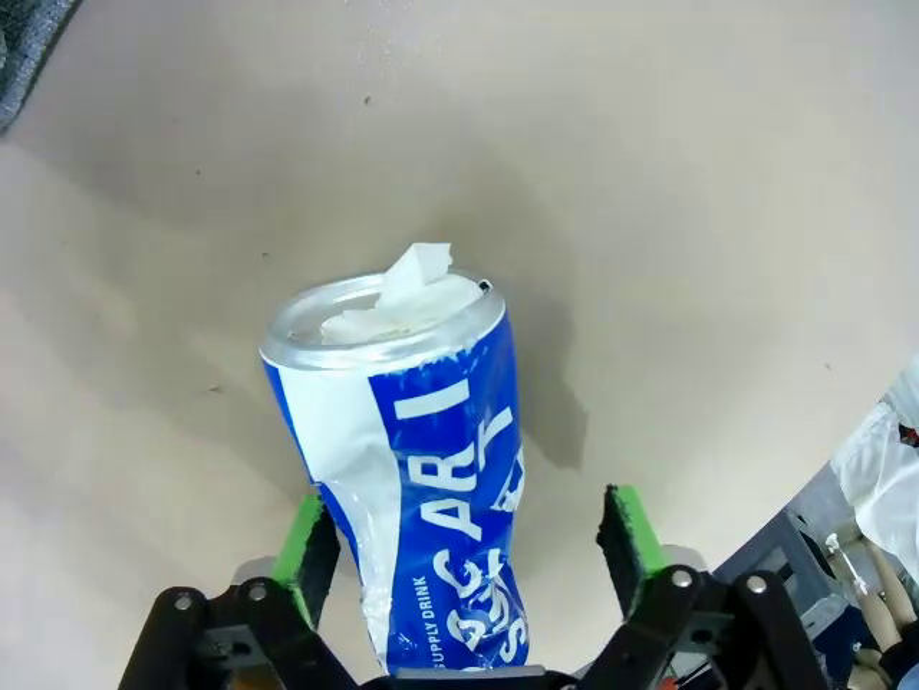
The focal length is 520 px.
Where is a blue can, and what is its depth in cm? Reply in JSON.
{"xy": [404, 423], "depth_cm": 9.3}
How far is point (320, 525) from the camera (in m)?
0.128
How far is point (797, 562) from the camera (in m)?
1.218
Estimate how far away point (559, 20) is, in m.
0.105
